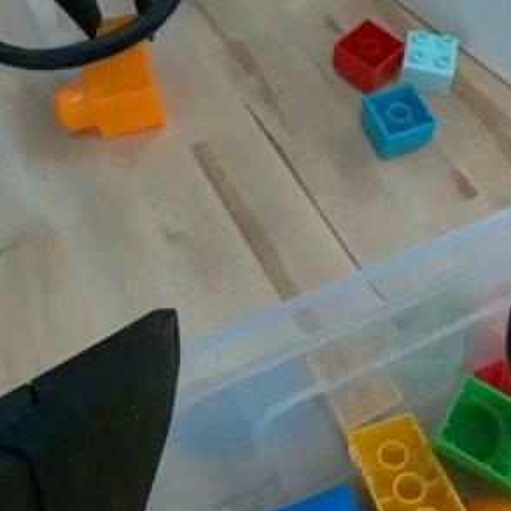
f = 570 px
Query: For a narrow frame that holds only half the photo, right or left, which half should go in so the orange brick located at (109, 104) is included?
Result: left
Query: Knock the blue brick located at (398, 119) into the orange brick located at (109, 104): which way does the orange brick located at (109, 104) go on camera, right or left?
Result: left
